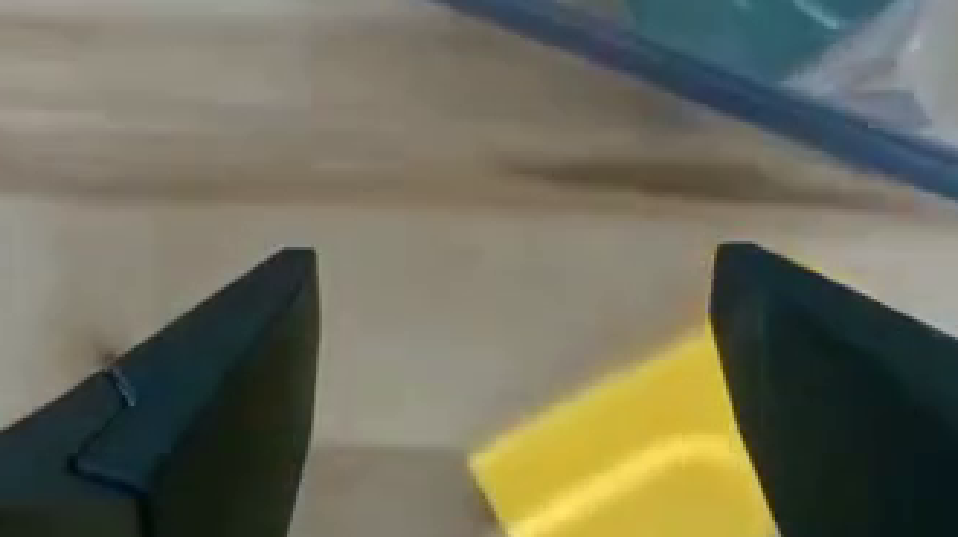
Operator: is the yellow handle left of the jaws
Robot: no
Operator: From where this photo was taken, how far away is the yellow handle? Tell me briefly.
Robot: Roughly 13.3 cm from the viewpoint.
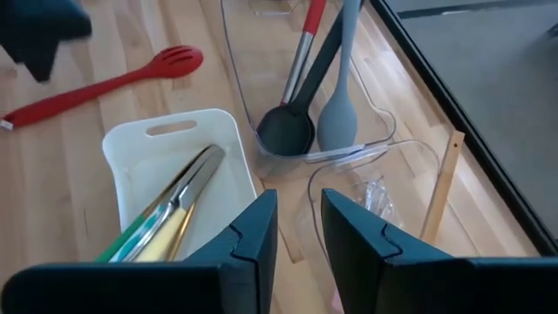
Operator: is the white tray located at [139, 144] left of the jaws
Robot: yes
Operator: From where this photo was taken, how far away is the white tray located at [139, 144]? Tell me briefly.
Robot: Roughly 32.3 cm from the viewpoint.
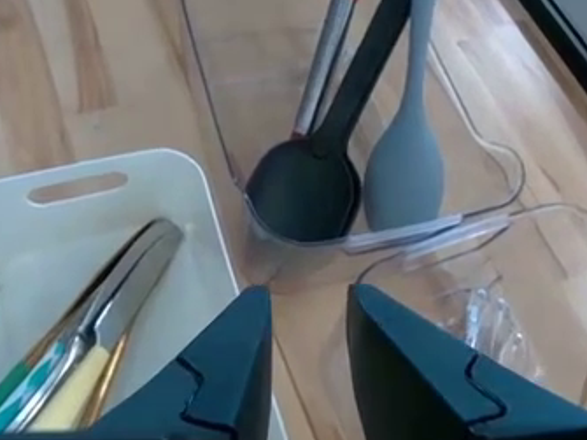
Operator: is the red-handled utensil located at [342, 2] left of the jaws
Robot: no
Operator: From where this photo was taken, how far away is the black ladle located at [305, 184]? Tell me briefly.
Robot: Roughly 38.2 cm from the viewpoint.
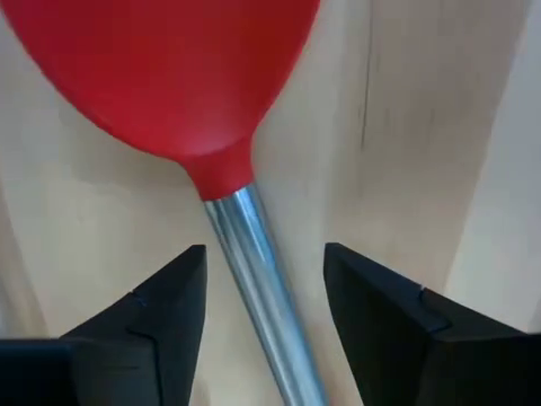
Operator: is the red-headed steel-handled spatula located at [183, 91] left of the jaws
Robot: yes
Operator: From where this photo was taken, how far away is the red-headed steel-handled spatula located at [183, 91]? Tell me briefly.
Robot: Roughly 8.6 cm from the viewpoint.
